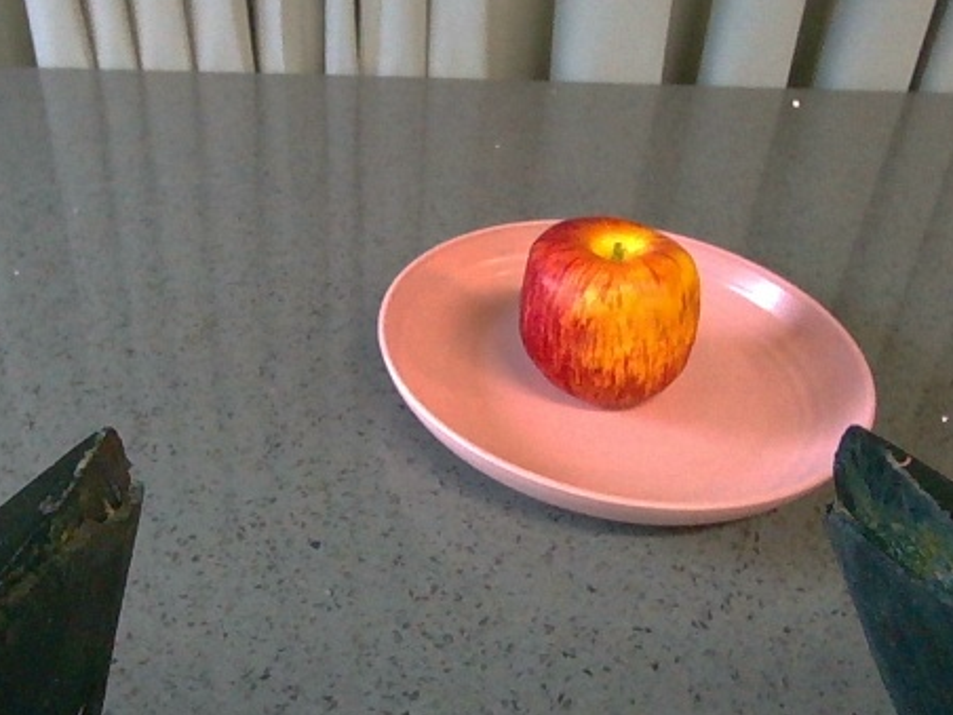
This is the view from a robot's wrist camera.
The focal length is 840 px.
- the shallow pink plate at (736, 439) camera depth: 32.4 centimeters
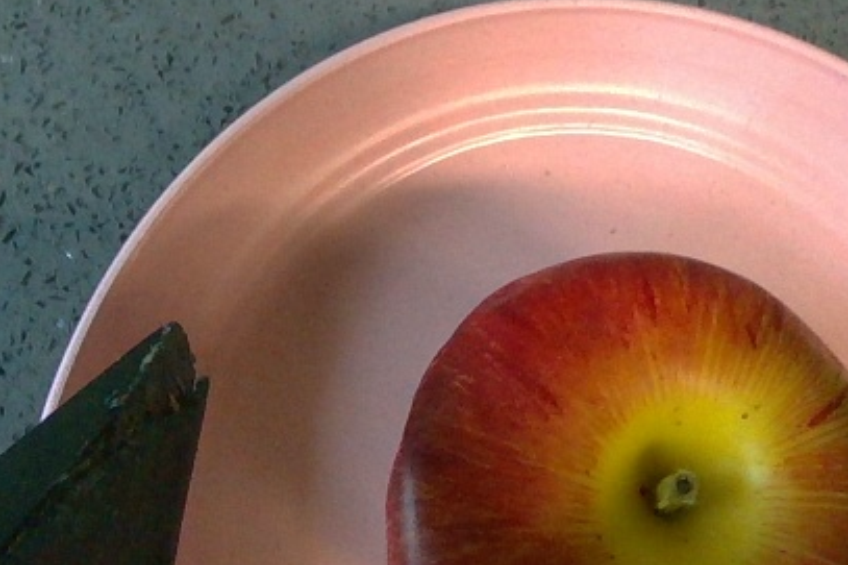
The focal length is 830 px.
- the plate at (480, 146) camera depth: 18.4 centimeters
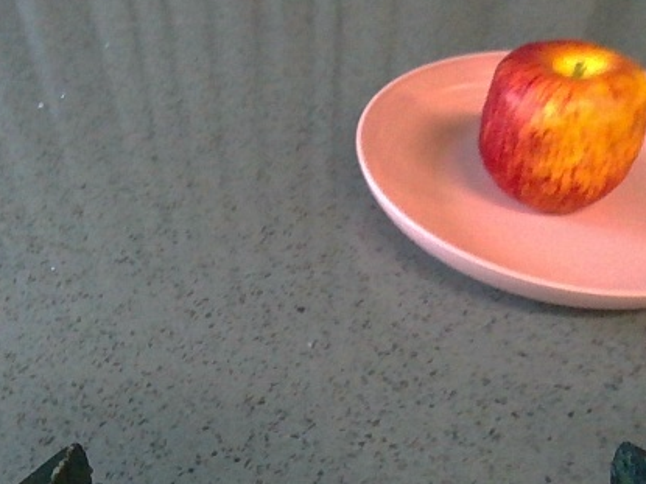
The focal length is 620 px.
- the apple camera depth: 25.0 centimeters
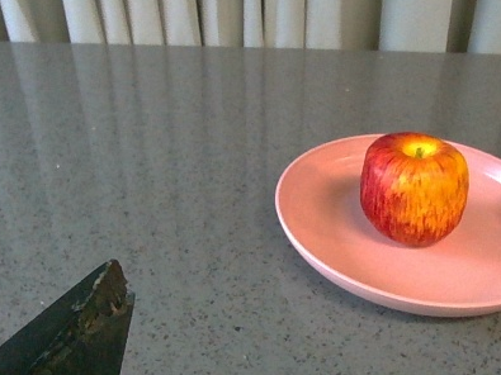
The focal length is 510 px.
- the apple camera depth: 30.6 centimeters
